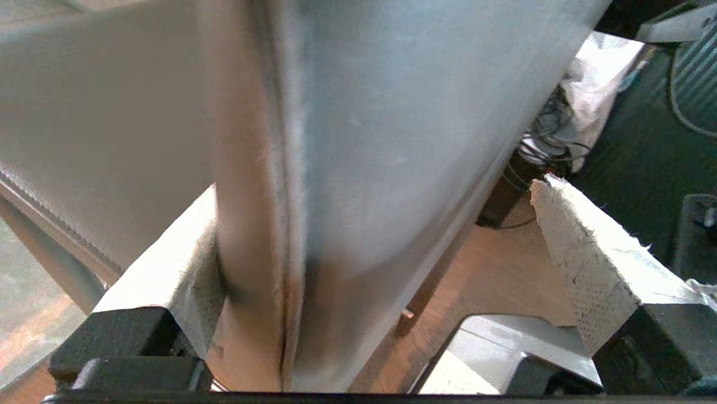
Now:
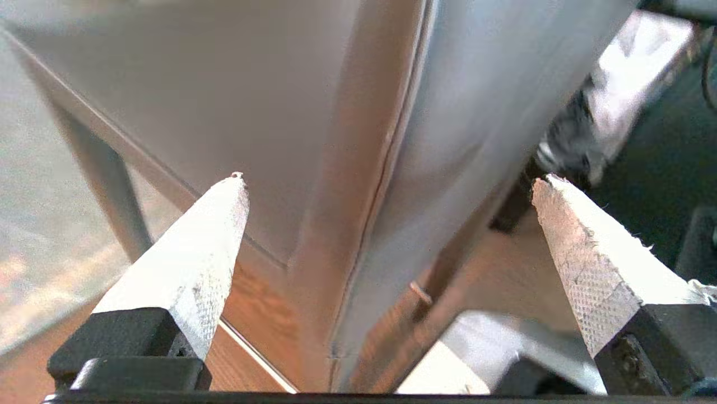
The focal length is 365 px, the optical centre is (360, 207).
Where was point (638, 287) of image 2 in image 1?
on the gripper
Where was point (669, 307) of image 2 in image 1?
on the gripper
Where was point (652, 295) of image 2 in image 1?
on the gripper
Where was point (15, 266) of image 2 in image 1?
out of view
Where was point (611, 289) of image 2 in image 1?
on the gripper
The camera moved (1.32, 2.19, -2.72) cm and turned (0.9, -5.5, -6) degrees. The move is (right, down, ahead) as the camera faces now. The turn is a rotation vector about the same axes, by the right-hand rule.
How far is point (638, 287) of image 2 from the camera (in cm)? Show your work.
Same point in image 1: it moves with the camera, so can't triangulate
Depth by eye ≈ 7.8 cm
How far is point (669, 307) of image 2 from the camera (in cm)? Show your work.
Same point in image 1: it moves with the camera, so can't triangulate
Depth by eye ≈ 7.4 cm
